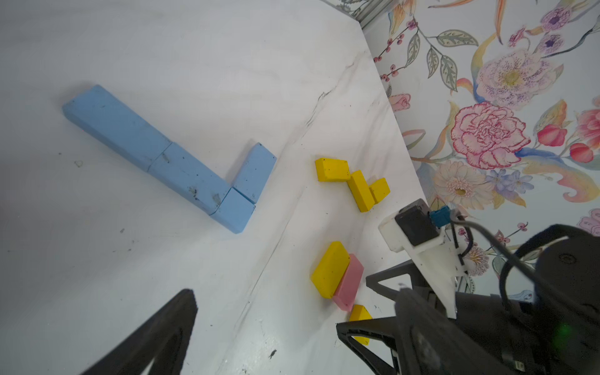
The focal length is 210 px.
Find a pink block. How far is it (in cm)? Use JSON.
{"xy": [344, 296], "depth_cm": 25.8}
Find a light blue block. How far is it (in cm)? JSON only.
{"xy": [182, 172], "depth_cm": 17.5}
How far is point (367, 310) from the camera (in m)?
0.299
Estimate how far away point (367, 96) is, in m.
0.488
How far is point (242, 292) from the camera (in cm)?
19.6
